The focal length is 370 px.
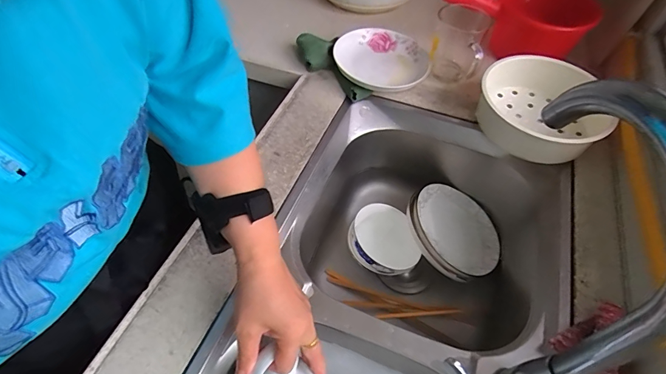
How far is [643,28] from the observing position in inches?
25.22

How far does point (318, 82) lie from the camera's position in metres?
0.679

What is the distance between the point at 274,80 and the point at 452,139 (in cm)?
34.4

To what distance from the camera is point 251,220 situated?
345 millimetres

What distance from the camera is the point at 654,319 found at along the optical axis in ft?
0.814

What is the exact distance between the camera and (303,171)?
1.811 ft

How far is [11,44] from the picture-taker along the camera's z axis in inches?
6.87

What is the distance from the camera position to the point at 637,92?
0.737 feet

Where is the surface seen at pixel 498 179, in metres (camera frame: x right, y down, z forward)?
(0.285, -0.013, 0.633)

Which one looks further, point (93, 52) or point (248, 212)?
point (248, 212)

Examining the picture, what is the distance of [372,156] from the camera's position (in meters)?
0.676

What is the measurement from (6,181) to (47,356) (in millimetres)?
297

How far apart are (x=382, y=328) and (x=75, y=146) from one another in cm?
36.1

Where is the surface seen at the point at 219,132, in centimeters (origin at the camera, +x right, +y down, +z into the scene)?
(-10.1, -4.9, 32.9)

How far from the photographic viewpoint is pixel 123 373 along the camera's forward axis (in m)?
0.381

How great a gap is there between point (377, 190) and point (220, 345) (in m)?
0.404

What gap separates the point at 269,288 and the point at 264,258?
1.11 inches

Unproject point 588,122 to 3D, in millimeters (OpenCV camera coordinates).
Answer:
(399, -100, 575)

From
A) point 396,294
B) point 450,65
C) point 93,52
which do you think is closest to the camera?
point 93,52

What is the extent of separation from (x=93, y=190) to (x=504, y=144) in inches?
21.29

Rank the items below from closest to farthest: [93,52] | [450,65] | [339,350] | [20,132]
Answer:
[20,132]
[93,52]
[339,350]
[450,65]

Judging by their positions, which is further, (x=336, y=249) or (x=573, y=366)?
(x=336, y=249)

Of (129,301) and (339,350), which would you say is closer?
(129,301)
